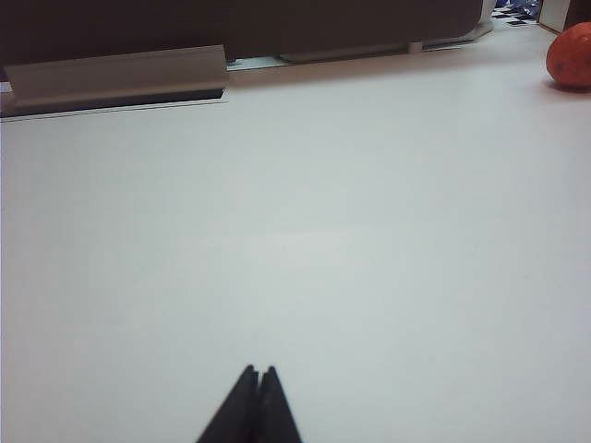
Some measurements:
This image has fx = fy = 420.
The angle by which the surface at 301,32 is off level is 86°.
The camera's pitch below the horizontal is 36°.
